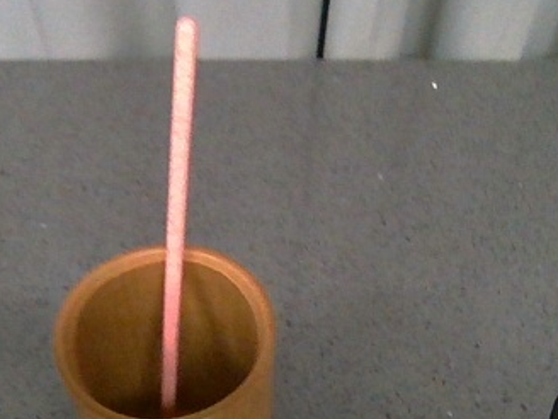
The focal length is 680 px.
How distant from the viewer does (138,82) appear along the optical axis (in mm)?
569

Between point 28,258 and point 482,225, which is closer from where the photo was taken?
point 28,258

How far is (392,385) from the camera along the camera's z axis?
37.0 centimetres

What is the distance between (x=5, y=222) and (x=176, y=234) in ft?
0.843

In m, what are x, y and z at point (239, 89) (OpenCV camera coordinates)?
(-0.034, -0.098, 0.568)

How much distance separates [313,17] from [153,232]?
26.1 cm

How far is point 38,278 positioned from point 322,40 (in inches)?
13.50

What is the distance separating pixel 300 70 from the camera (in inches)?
23.18

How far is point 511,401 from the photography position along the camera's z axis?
1.205 ft

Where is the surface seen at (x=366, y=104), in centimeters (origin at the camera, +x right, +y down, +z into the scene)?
(6.8, -8.2, 55.8)

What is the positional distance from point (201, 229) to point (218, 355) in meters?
0.172

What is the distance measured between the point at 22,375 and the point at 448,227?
28.4cm

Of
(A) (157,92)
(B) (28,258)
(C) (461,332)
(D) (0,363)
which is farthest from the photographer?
(A) (157,92)

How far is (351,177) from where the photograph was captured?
1.622 ft

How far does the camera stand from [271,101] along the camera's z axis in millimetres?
558

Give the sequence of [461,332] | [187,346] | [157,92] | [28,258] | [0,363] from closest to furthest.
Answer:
[187,346] < [0,363] < [461,332] < [28,258] < [157,92]

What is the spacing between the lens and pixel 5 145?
505 mm

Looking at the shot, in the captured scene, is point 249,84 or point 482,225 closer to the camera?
point 482,225

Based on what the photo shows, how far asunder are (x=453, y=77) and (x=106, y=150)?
29.3cm

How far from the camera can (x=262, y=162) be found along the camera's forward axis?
1.646 ft

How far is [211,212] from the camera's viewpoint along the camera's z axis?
0.462 meters

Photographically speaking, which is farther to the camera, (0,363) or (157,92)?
(157,92)

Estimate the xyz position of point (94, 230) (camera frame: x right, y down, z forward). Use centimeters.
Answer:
(-12.4, 1.4, 44.4)
